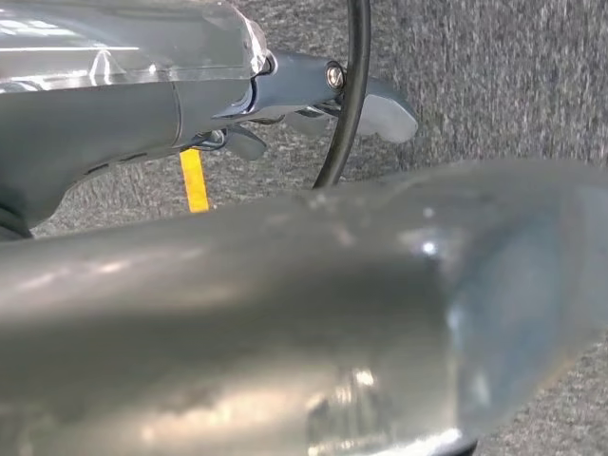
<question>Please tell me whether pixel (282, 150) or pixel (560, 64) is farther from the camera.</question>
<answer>pixel (282, 150)</answer>
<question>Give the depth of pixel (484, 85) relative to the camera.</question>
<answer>578 mm</answer>
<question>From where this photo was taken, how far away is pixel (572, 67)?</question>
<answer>536 mm</answer>
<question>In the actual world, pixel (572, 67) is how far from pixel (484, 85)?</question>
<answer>108 mm</answer>
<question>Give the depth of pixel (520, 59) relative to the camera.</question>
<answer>553 mm</answer>
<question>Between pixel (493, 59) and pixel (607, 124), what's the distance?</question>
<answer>175 mm</answer>
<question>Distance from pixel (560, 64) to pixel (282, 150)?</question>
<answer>428 mm</answer>
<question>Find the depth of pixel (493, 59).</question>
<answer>564 mm</answer>
